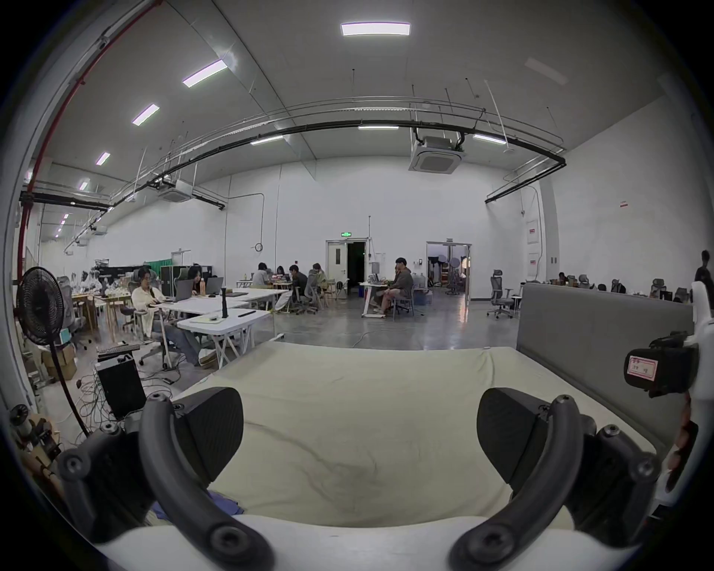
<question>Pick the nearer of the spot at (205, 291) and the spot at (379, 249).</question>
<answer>spot at (205, 291)</answer>
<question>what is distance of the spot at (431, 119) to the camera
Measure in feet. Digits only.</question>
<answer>13.6</answer>
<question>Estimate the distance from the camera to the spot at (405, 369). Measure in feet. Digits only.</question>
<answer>3.8</answer>
